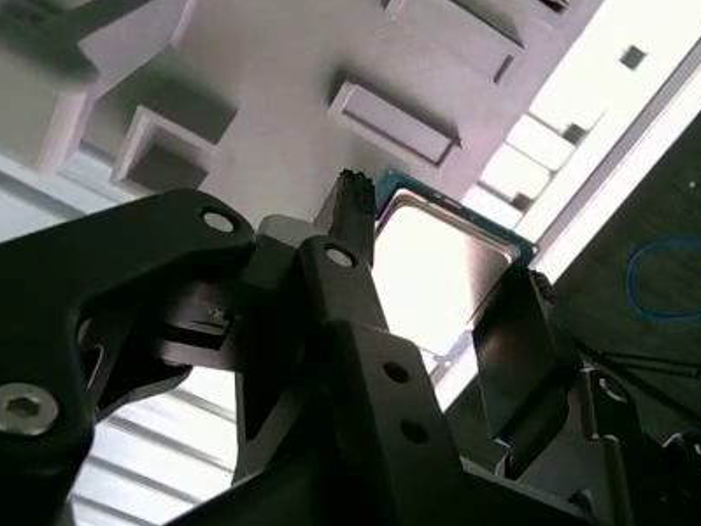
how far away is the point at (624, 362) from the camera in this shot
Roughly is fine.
Roughly 133 centimetres.
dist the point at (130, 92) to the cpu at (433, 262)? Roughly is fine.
About 21 centimetres apart.
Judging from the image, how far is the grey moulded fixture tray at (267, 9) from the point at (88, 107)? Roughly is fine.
Approximately 13 centimetres.
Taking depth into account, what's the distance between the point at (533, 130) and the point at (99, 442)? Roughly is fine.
I get 31 centimetres.
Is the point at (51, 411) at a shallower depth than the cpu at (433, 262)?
yep
